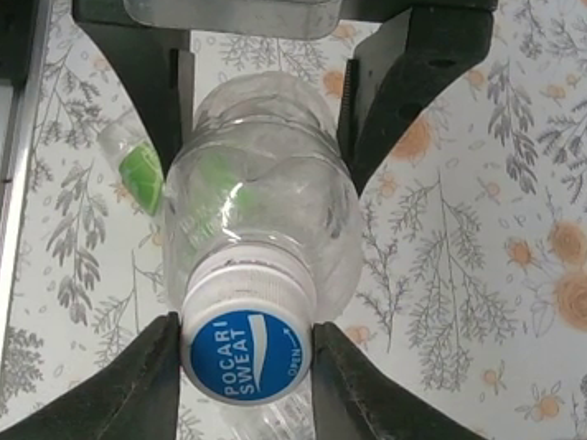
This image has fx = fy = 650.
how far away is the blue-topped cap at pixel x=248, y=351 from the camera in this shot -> 13.7 cm
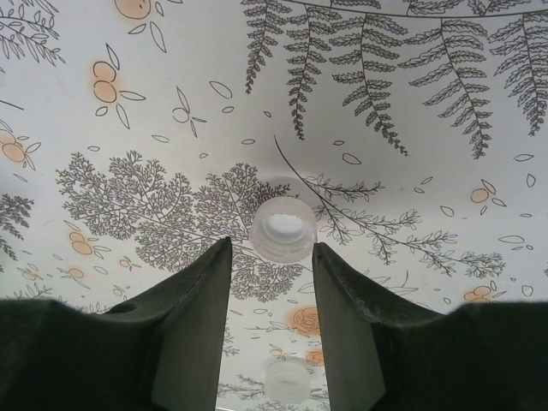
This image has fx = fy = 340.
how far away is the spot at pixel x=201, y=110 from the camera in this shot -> 13.6 cm
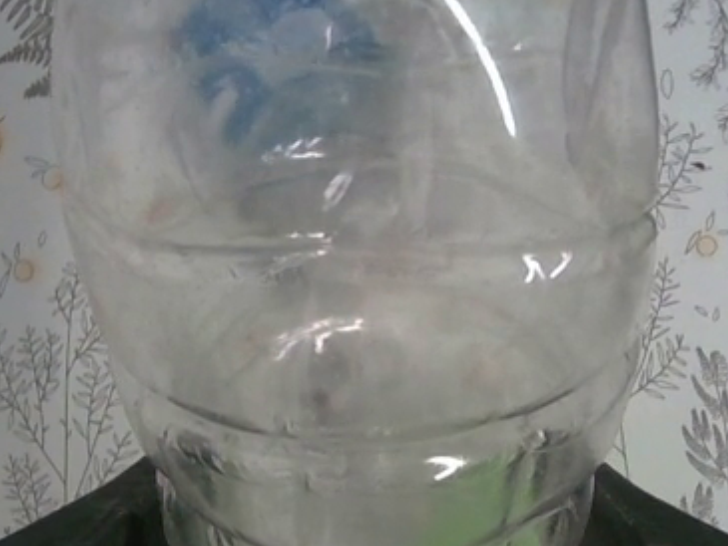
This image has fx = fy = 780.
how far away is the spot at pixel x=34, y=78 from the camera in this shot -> 32.6 cm
